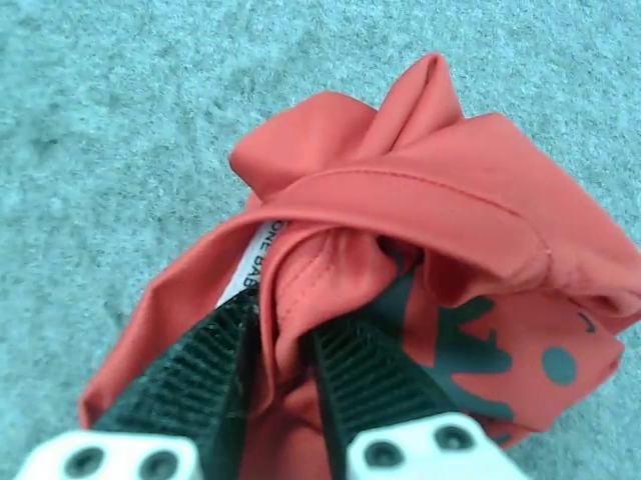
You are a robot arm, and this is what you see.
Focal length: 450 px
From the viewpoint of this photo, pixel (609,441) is 7.0 inches away.
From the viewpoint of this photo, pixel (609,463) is 6.8 inches away.
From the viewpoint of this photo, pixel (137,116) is 6.6 inches away.
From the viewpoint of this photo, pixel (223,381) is 3.7 inches away.
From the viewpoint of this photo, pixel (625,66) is 10.3 inches away.
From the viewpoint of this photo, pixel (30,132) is 6.1 inches away.
